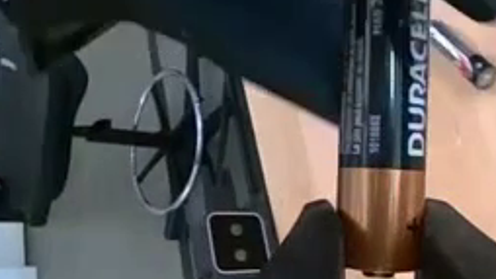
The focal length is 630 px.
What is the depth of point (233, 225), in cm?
43.1
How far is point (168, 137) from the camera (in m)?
1.99
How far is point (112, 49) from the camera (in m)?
2.81
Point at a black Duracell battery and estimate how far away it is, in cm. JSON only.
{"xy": [385, 118], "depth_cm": 9.7}
